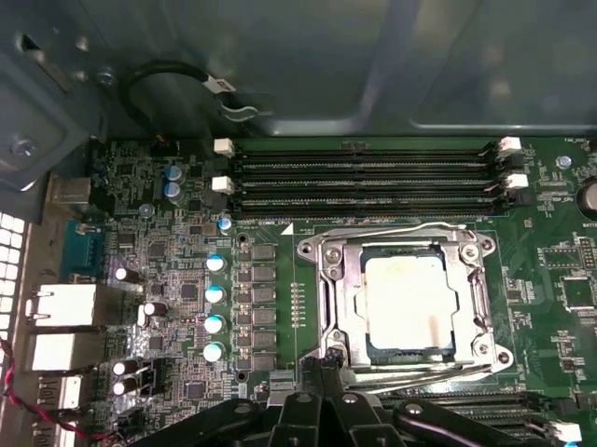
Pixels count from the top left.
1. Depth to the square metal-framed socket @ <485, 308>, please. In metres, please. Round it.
0.18 metres.
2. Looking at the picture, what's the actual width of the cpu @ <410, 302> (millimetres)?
49 millimetres.
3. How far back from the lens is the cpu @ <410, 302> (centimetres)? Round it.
18 centimetres.
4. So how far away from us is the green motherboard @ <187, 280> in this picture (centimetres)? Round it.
18 centimetres.
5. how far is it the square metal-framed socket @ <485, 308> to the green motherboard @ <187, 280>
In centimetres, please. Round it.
15 centimetres.
